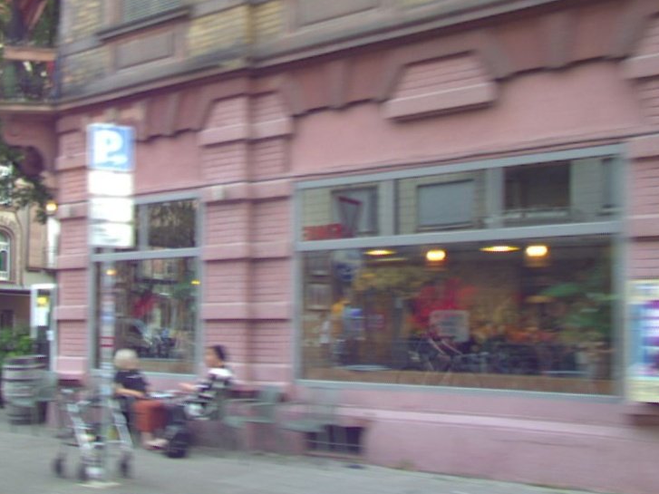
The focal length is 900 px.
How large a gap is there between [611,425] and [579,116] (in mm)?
2756

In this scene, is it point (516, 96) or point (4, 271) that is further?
point (4, 271)

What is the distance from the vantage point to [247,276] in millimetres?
10648

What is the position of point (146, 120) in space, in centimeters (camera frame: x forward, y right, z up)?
(1157, -237, 160)

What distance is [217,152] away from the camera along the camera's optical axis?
11.0 meters

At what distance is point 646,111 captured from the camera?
866 centimetres

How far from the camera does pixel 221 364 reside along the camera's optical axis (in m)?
10.1

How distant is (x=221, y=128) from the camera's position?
10936 millimetres

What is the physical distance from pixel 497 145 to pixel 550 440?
2773 mm

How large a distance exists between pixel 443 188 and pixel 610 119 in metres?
6.06

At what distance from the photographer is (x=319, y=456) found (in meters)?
9.95

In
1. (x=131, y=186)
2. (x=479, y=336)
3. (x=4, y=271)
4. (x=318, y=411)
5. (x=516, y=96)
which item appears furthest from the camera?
(x=4, y=271)

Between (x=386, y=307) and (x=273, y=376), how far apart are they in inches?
117

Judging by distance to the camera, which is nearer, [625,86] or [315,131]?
[625,86]

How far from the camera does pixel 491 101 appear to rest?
30.6ft

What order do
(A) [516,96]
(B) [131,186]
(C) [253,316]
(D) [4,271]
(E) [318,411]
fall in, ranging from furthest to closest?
1. (D) [4,271]
2. (C) [253,316]
3. (E) [318,411]
4. (A) [516,96]
5. (B) [131,186]

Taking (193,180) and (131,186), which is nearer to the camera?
(131,186)

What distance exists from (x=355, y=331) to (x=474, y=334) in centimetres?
216

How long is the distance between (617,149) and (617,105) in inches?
15.9

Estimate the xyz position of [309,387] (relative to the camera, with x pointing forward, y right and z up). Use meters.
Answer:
(10.16, -0.24, -1.53)

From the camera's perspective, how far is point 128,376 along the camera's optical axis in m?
10.8

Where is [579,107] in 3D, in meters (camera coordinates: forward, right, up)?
(8.93, 2.23, 1.23)

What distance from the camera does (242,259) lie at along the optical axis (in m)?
10.6
